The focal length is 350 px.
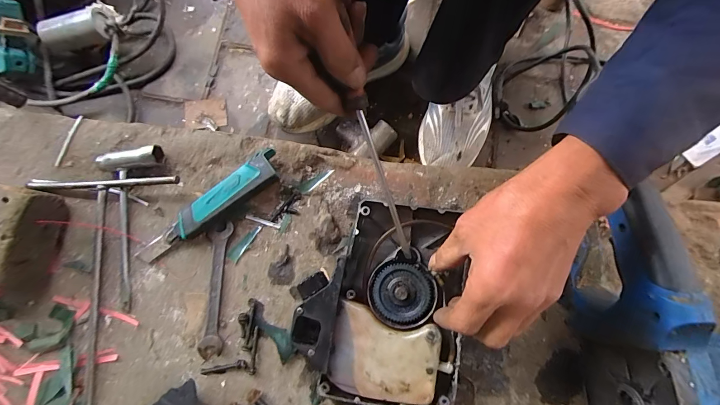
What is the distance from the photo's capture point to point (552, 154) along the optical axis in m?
0.244

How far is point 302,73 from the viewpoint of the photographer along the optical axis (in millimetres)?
256

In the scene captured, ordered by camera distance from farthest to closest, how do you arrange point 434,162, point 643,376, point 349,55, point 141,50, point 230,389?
point 141,50 → point 434,162 → point 230,389 → point 643,376 → point 349,55

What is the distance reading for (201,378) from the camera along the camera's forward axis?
0.371m

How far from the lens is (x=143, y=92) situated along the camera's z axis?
0.623 meters

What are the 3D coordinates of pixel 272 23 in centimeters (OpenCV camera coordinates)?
(-5.7, -11.6, 22.9)

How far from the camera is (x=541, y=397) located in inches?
14.39

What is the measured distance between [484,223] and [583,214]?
6.4 centimetres

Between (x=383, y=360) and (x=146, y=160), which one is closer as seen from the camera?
(x=383, y=360)

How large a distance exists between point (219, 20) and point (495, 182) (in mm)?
573

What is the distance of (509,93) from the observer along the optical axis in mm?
609

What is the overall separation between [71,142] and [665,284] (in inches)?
24.19

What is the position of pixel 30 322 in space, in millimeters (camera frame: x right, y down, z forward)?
(-363, 133, 388)

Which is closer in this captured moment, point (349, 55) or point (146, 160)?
point (349, 55)

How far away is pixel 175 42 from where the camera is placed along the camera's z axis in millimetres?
630

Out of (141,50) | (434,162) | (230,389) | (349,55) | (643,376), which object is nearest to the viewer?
(349,55)

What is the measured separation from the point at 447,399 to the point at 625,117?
0.268 meters

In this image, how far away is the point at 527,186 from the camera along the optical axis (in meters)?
0.242

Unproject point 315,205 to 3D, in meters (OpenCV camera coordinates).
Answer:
(-0.051, 0.004, 0.410)

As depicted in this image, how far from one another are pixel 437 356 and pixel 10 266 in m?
0.422

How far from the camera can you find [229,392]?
369mm

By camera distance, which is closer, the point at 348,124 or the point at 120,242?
the point at 120,242

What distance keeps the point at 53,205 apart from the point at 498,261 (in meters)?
0.449
